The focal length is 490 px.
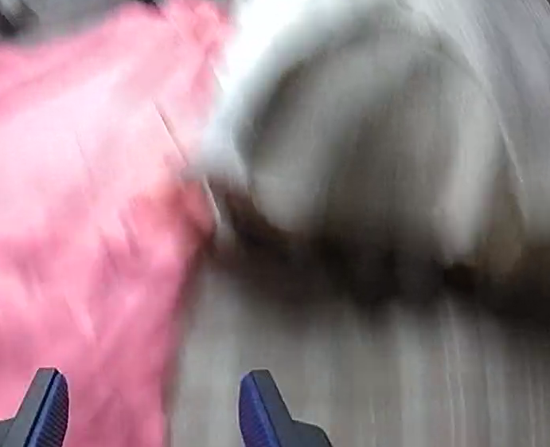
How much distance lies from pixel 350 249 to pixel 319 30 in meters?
0.118

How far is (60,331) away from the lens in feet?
0.830

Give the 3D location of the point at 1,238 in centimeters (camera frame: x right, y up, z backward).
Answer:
(-18.7, -0.9, -30.0)

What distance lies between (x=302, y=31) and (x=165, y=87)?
16.5cm

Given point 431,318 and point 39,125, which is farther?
point 39,125

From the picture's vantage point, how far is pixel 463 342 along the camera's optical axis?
0.233 metres

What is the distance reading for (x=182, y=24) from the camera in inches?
16.48

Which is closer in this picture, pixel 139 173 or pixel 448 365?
pixel 448 365

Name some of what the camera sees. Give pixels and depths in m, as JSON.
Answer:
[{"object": "blanket", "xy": [98, 359], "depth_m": 0.241}]

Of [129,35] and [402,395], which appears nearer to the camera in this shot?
[402,395]

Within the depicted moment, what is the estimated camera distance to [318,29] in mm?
236

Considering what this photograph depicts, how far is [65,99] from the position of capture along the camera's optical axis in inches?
15.26

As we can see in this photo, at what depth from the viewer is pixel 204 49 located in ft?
1.281

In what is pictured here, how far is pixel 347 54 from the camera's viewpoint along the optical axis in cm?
23.9

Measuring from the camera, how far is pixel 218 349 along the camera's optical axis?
0.249 m

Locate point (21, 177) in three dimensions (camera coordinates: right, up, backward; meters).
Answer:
(-0.190, 0.038, -0.337)

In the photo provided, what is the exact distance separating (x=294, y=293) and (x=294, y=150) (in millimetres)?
77

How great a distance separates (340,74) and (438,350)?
0.144 m
